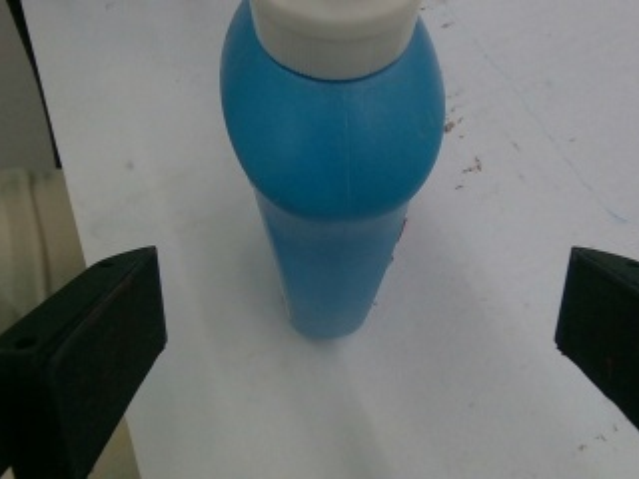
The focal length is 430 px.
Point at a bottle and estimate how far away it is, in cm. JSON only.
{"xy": [332, 84], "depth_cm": 8.3}
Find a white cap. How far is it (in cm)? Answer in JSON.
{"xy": [336, 38], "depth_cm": 7.0}
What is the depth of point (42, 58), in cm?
31.4
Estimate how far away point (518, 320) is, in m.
0.249
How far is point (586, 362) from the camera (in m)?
0.089
